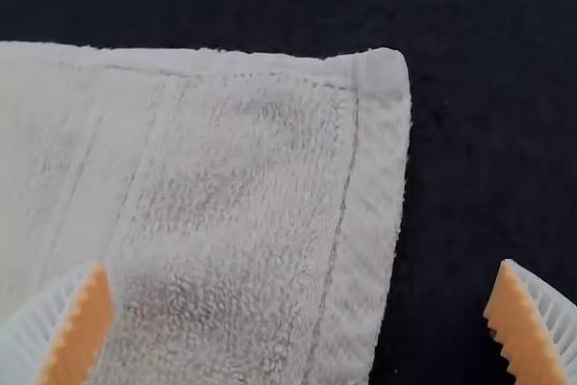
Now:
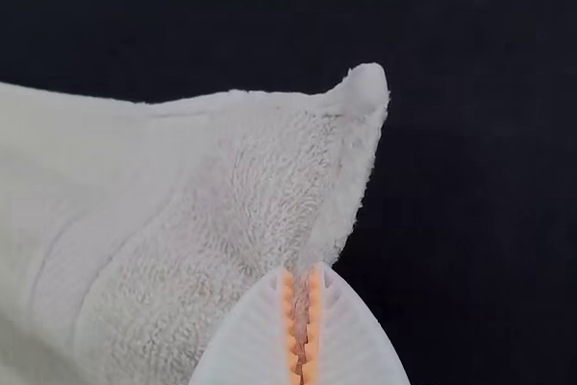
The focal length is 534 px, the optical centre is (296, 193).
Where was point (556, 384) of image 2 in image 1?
out of view
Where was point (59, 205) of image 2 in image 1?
out of view
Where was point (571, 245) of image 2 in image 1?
out of view
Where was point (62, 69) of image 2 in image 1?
out of view
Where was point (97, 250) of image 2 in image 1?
out of view
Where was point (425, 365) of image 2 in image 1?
out of view
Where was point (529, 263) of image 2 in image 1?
out of view
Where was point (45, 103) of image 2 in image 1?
out of view
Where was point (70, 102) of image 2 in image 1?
out of view
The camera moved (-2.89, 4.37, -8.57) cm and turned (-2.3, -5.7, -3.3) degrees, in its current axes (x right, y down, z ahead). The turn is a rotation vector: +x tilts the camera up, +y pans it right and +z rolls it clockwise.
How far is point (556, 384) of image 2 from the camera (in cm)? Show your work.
Match in image 1: out of view, so can't triangulate
Depth by eye: about 16.1 cm
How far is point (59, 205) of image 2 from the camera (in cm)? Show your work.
Match in image 1: out of view, so can't triangulate
Depth by eye: about 23.0 cm
